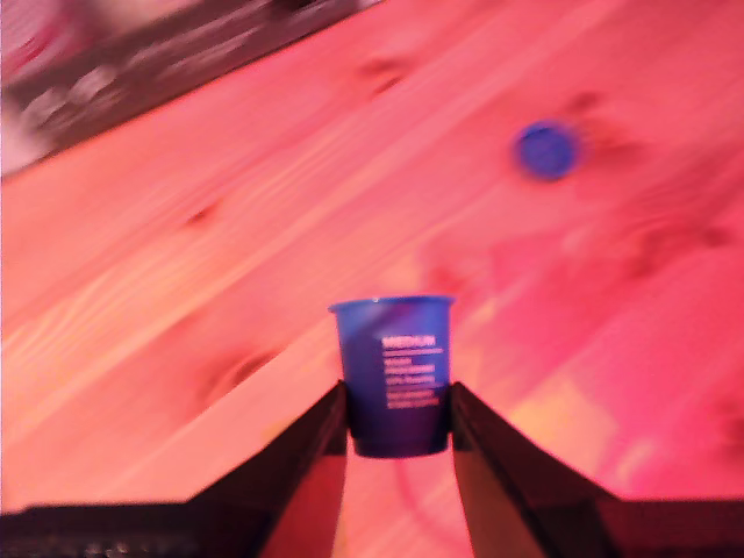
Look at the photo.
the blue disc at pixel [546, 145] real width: 3.4 cm
